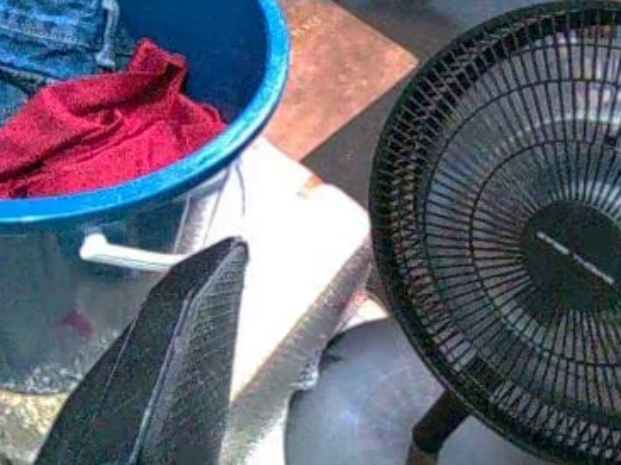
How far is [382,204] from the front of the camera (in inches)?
21.92

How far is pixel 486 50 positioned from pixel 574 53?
0.061 m

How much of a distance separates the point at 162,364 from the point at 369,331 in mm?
862

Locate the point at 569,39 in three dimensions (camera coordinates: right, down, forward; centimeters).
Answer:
(16.4, -12.2, 42.1)

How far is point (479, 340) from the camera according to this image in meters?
0.557

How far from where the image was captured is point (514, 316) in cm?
52.5

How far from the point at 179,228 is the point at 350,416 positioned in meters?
0.489

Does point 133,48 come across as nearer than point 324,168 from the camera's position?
Yes

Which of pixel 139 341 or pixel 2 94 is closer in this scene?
pixel 139 341

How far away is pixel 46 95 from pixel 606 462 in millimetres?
489

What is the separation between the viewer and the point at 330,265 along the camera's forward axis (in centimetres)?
74.0

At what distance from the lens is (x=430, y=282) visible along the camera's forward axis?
1.860 feet

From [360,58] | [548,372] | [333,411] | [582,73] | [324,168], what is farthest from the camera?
[360,58]

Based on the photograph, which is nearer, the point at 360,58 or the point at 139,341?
the point at 139,341

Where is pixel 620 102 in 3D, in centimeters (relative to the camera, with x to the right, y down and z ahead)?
(19.3, -8.0, 41.4)

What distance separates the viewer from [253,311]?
26.87 inches

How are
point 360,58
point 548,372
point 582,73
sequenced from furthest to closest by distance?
point 360,58
point 548,372
point 582,73

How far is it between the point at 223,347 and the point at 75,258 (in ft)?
1.017

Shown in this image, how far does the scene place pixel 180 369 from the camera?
0.276ft

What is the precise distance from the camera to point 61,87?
52.9 centimetres

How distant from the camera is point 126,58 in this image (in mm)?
571

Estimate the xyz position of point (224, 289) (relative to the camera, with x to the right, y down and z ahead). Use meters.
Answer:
(-0.012, 0.008, 0.105)

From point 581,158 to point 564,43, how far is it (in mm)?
76
